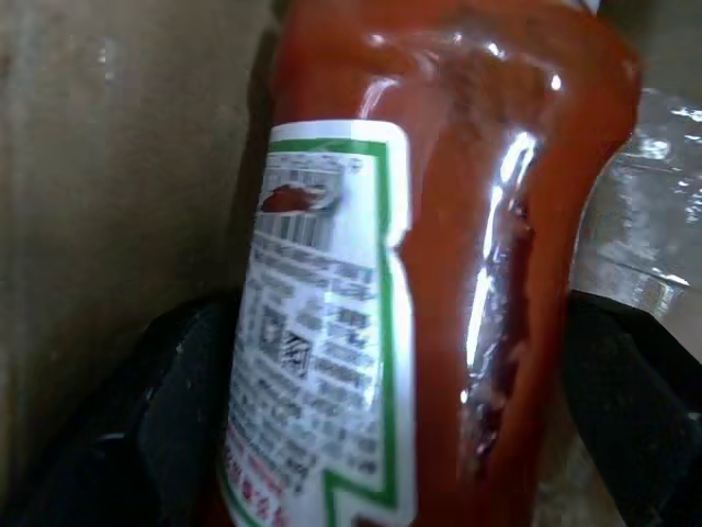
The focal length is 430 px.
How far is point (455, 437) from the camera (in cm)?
6.1
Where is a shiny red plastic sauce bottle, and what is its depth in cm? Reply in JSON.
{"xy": [446, 132], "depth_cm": 6.0}
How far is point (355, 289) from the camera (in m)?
0.060
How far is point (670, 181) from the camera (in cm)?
9.8
